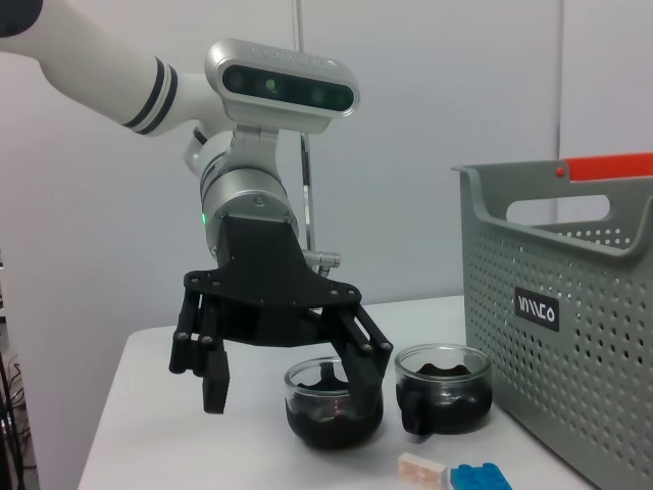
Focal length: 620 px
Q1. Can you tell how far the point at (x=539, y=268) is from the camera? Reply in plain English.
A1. Roughly 42.7cm from the viewpoint.

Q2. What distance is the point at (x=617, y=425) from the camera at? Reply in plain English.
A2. 36.4cm from the camera.

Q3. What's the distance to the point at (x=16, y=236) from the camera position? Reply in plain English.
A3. It's about 78.3cm away.

